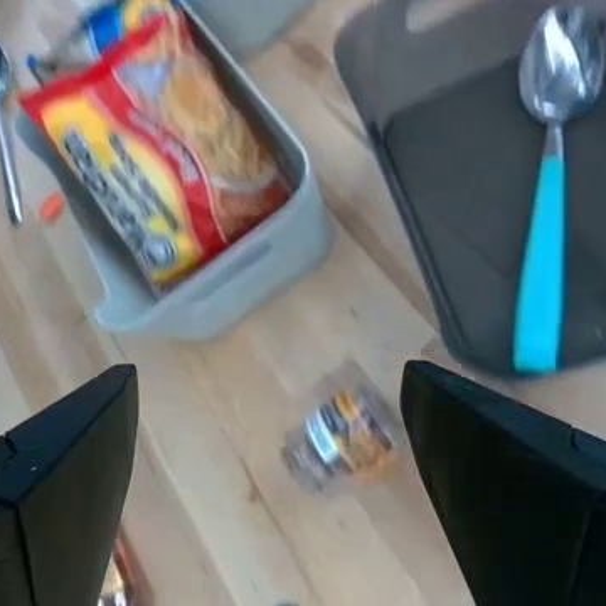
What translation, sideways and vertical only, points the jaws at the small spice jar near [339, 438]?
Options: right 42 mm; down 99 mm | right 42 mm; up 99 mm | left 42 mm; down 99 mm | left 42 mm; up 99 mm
right 42 mm; down 99 mm
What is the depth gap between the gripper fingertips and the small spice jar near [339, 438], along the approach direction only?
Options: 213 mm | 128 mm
128 mm
